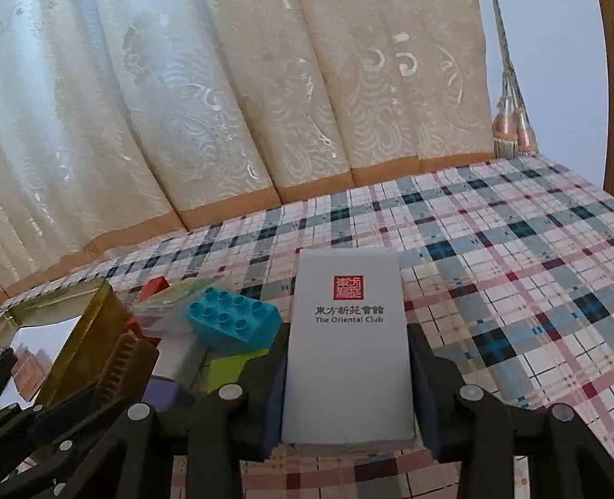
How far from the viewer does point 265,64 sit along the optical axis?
314 millimetres

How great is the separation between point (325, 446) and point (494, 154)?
0.43 metres

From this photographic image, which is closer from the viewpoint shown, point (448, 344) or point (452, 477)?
point (452, 477)

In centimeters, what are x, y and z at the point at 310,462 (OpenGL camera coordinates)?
(-0.2, -10.9, -13.7)

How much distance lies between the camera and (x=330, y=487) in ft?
0.40

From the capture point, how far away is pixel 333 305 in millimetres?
110

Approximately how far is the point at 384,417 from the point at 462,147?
0.38 metres

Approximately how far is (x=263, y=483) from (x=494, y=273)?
21.1 centimetres

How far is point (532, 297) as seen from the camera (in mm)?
176

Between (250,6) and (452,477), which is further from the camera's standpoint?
(250,6)

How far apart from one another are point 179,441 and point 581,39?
672 millimetres

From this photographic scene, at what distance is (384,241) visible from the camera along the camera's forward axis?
285mm

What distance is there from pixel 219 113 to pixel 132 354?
0.951ft

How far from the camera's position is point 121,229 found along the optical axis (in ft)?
1.45

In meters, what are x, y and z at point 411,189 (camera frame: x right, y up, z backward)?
(0.125, 0.073, -0.360)

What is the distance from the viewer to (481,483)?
42 millimetres

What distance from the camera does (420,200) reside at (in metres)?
0.33

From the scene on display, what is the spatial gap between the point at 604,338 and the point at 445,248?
15.3 cm

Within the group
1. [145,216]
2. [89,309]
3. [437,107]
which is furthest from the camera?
[145,216]

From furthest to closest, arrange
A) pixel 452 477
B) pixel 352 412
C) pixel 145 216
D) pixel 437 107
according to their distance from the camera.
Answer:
pixel 145 216
pixel 437 107
pixel 452 477
pixel 352 412

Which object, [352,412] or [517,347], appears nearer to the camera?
[352,412]

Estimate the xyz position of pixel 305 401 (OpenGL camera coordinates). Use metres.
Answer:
(-0.002, -0.047, -0.090)

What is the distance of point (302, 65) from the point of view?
0.31 m
